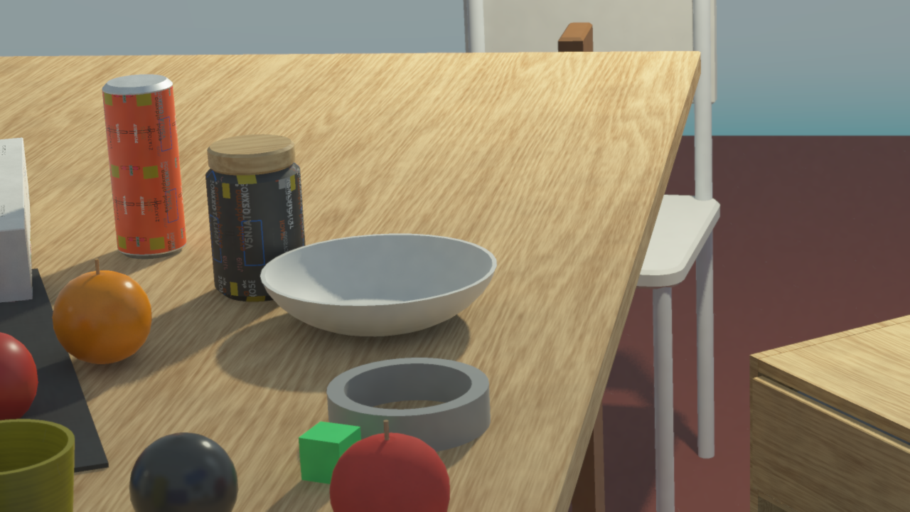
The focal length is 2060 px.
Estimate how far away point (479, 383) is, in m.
1.214
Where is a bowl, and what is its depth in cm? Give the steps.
Location: (379, 282)
Edge pixels: (264, 285), (488, 285)
Apparent span = 488 - 264 = 224 px
Physical span ≈ 15.5 cm
Depth = focal length · physical span / apparent span = 2060 · 15.5 / 224 = 142.5 cm
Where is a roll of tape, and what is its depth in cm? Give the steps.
Location: (414, 386)
Edge pixels: (328, 404), (489, 404)
Apparent span = 489 - 328 = 161 px
Physical span ≈ 9.4 cm
Depth = focal length · physical span / apparent span = 2060 · 9.4 / 161 = 120.3 cm
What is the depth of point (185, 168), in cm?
182.9
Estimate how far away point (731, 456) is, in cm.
353.7
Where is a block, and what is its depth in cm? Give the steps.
Location: (325, 449)
Edge pixels: (323, 483), (331, 423)
Apparent span = √((331 - 323)² + (483 - 423)²) = 61 px
Physical span ≈ 3.4 cm
Depth = focal length · physical span / apparent span = 2060 · 3.4 / 61 = 114.8 cm
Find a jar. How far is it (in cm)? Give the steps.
Location: (252, 210)
Edge pixels: (250, 134), (261, 301)
Apparent span = √((261 - 250)² + (301 - 134)²) = 167 px
Physical span ≈ 11.9 cm
Depth = focal length · physical span / apparent span = 2060 · 11.9 / 167 = 146.8 cm
